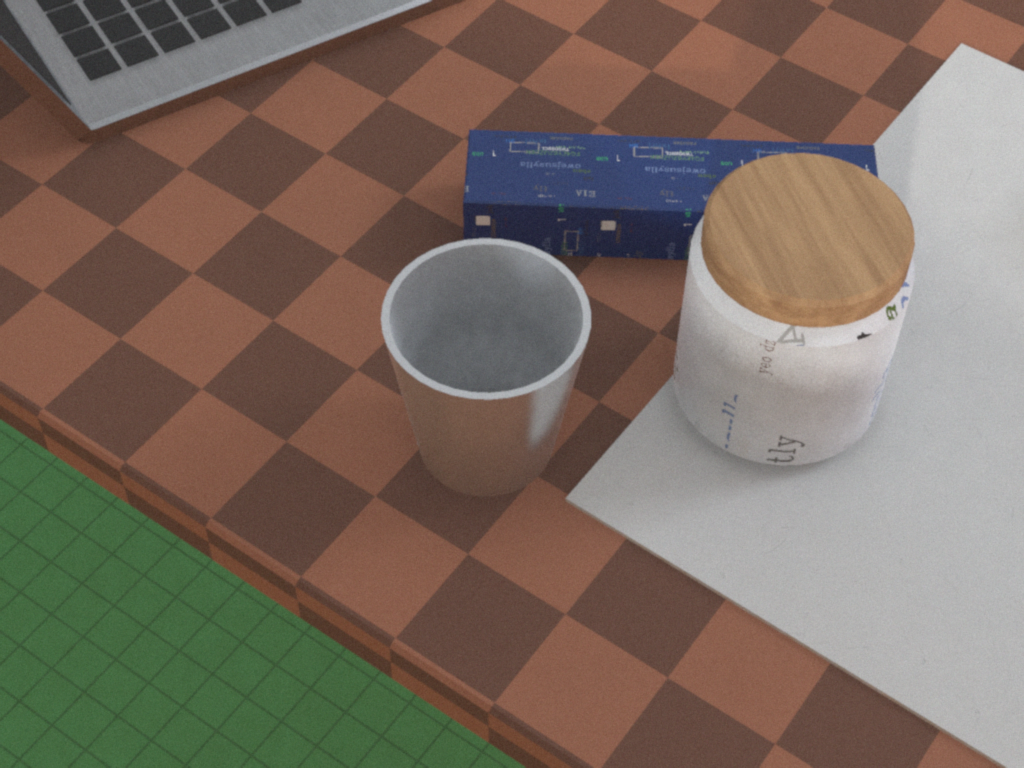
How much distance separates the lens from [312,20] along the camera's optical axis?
84.4 centimetres

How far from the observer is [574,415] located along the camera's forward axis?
714 millimetres

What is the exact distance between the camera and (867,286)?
0.623 metres

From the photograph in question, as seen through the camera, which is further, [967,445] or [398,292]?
[967,445]

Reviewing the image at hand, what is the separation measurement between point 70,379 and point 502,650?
0.219 metres

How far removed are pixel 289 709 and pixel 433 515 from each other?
965mm

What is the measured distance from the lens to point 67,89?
31.98 inches

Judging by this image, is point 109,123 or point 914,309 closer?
point 914,309

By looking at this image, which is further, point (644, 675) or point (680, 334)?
point (680, 334)

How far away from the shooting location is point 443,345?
694 millimetres

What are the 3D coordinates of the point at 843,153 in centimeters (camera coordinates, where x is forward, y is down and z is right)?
(76.1, -10.1, 14.5)

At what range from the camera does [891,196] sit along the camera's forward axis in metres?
0.651

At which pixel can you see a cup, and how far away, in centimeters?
(486,346), 70.2 centimeters

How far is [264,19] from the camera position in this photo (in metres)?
0.844

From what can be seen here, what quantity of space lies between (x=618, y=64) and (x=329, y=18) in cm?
14.2

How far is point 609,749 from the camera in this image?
2.044 feet

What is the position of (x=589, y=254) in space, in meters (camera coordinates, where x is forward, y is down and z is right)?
(0.763, -0.057, 0.034)

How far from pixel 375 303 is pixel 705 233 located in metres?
0.171
